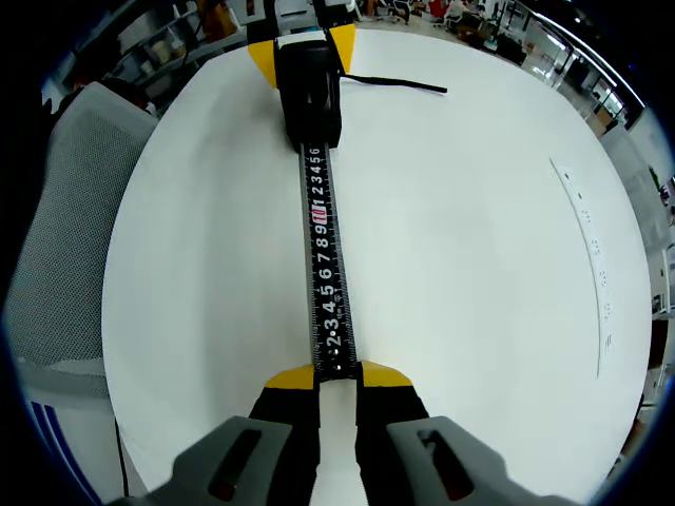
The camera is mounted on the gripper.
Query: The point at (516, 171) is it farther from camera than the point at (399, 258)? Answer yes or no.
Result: Yes.
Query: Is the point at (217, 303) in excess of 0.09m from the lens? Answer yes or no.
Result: Yes.
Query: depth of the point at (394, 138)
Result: Maybe 0.173m.
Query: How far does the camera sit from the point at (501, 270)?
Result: The camera is 0.137m from the point at (501, 270).
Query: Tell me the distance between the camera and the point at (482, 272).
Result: The camera is 0.137m from the point at (482, 272).
